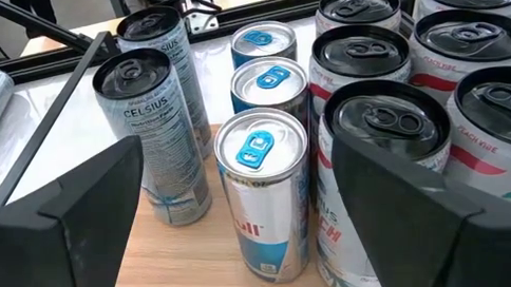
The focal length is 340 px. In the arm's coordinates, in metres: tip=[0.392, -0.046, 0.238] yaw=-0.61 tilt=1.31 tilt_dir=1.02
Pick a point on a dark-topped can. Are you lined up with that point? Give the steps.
Dark-topped can: pixel (464, 40)
Where the gripper would land if it went straight down: (257, 238)
Offset right in the image ≈ 0.130 m
Offset up in the image ≈ 0.099 m
Image right, in the arm's axes = (cos(yaw), sin(yaw)) = (cos(-0.61), sin(-0.61)) = (0.820, -0.573)
Image up, in the arm's axes = (-sin(yaw), cos(yaw)) = (0.573, 0.820)
Move = offset right × image right + offset up × image up = 0.130 × (0.820, -0.573) + 0.099 × (0.573, 0.820) = (0.163, 0.007) m
Target = tip + move = (0.392, -0.046) + (0.163, 0.007) = (0.555, -0.039) m
Length of the move = √(0.163² + 0.007²) = 0.163 m
Lined up (within 0.02 m)? 0.163 ≥ 0.02, so no
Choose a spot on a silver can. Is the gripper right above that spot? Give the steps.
Silver can: pixel (137, 87)
Where the gripper would land if it went straight down: (257, 238)
Offset right in the image ≈ -0.064 m
Offset up in the image ≈ 0.103 m
Image right, in the arm's axes = (cos(yaw), sin(yaw)) = (cos(-0.61), sin(-0.61)) = (0.820, -0.573)
Image up, in the arm's axes = (-sin(yaw), cos(yaw)) = (0.573, 0.820)
Move = offset right × image right + offset up × image up = -0.064 × (0.820, -0.573) + 0.103 × (0.573, 0.820) = (0.007, 0.121) m
Target = tip + move = (0.392, -0.046) + (0.007, 0.121) = (0.399, 0.075) m
Length of the move = √(0.007² + 0.121²) = 0.121 m
Lined up (within 0.02 m)? 0.121 ≥ 0.02, so no
